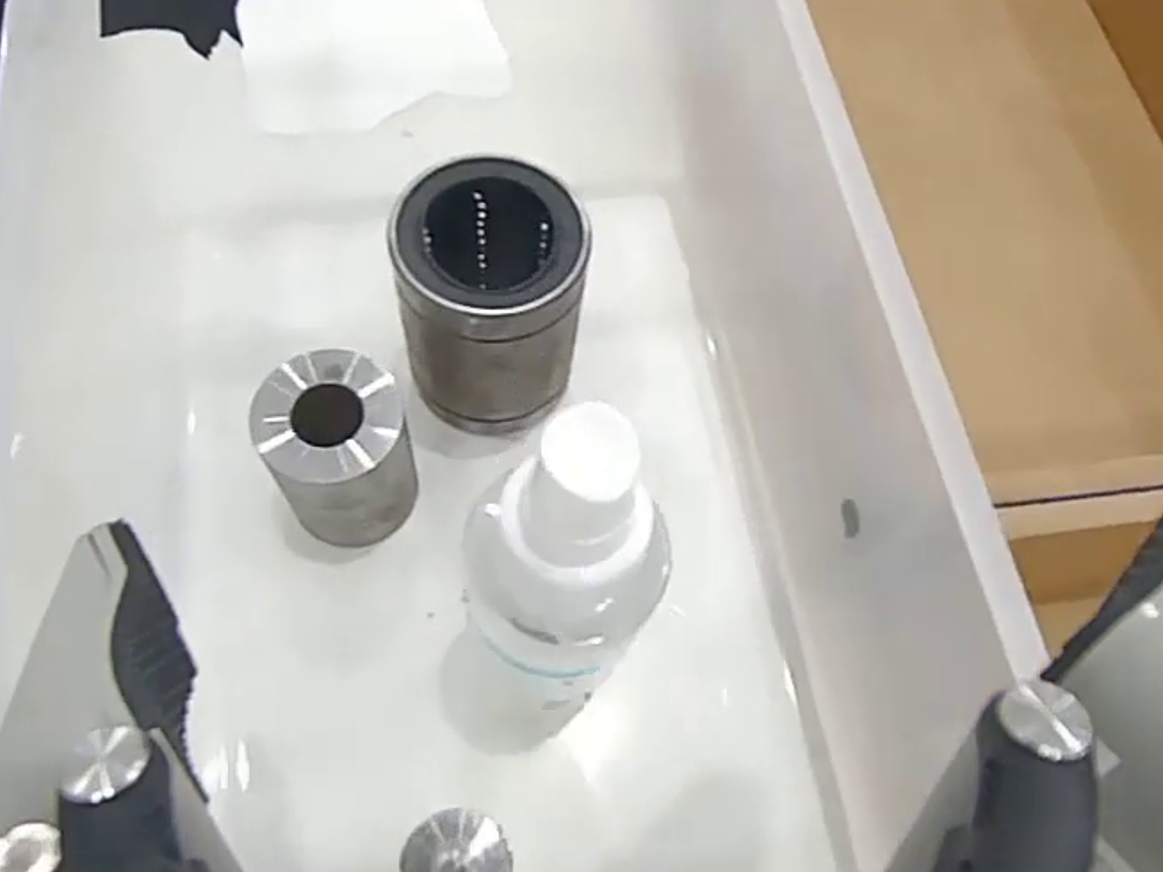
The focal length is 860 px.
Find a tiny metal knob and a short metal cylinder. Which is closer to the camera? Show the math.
Tiny metal knob: pixel (456, 865), depth: about 17.6 cm
Short metal cylinder: pixel (335, 451), depth: about 21.0 cm
Compare the depths: 17.6 < 21.0
Closer: tiny metal knob
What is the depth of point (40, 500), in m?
0.187
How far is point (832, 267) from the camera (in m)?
0.207
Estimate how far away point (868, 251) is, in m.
0.192
